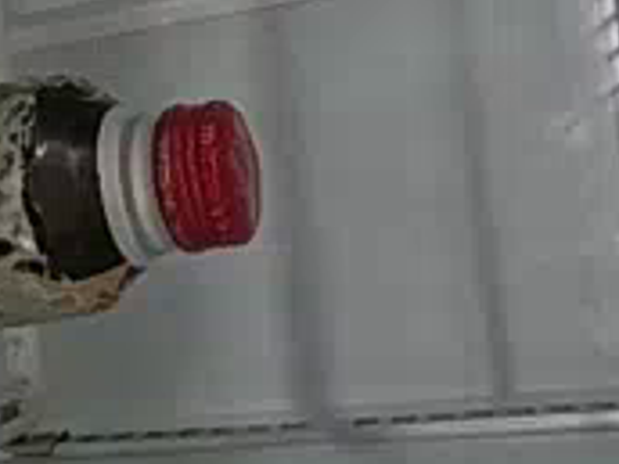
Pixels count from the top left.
Question: How far off is the spot at pixel (1, 426) from whoever took this picture? Tell me briefly.
Answer: 12.6 inches from the camera.

Question: Estimate the camera's range to the spot at pixel (314, 142). Answer in a sentence.
Answer: The camera is 13.4 inches from the spot at pixel (314, 142).

Question: Estimate the depth separation of the spot at pixel (469, 91) relative to the spot at pixel (91, 224). Answer in a sentence.
Answer: The spot at pixel (469, 91) is 5.8 inches farther back.

Question: Report the depth value at the spot at pixel (498, 34). Tell me briefly.
Answer: Somewhere near 12.8 inches.

Question: Please report the distance between the lens and the spot at pixel (588, 152). Tell me briefly.
Answer: About 12.7 inches.

Question: Depth reading at the spot at pixel (372, 206)? Tell me briefly.
Answer: Approximately 13.3 inches.

